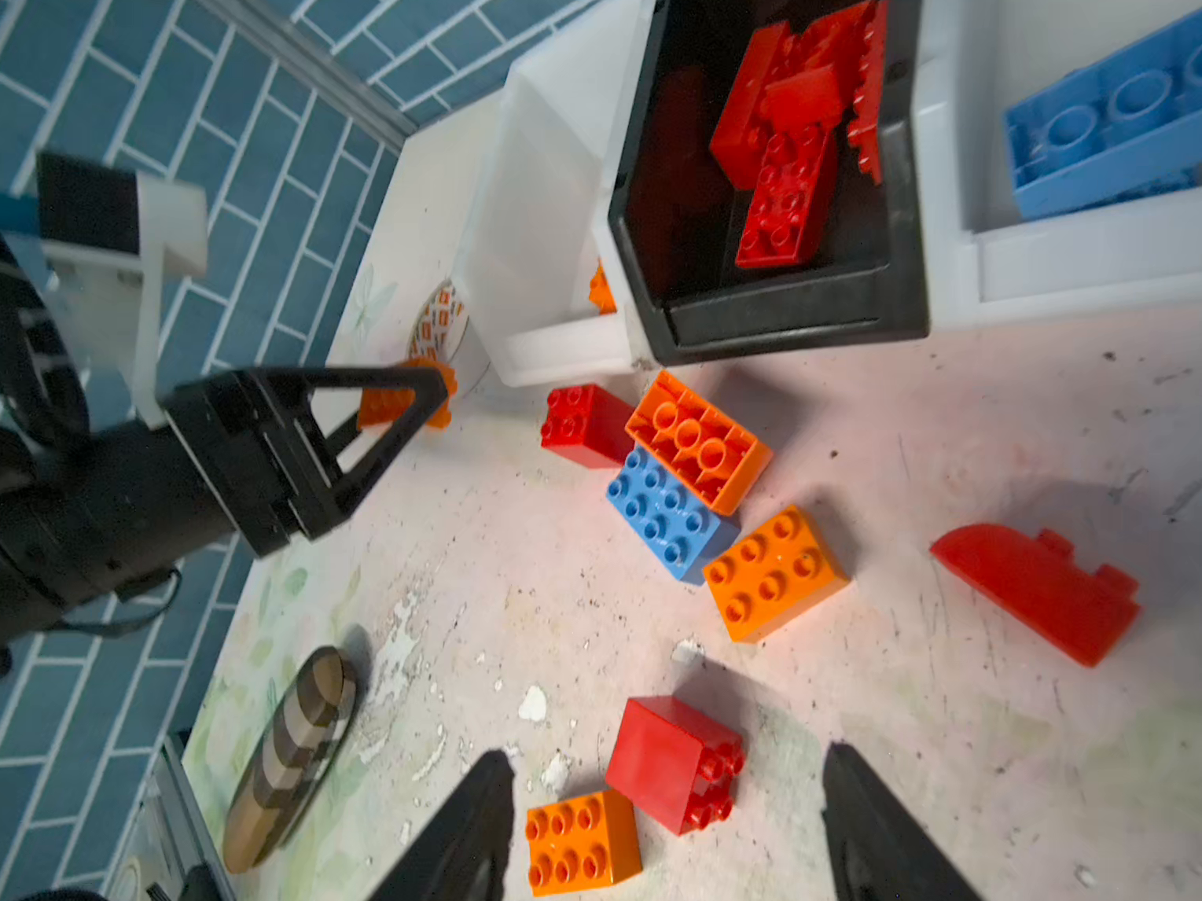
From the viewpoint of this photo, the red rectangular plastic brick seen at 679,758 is 197 mm away.
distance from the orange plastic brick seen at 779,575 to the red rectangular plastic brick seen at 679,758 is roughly 74 mm
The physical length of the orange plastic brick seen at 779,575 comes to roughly 48 mm.
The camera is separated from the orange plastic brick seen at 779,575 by 206 mm.
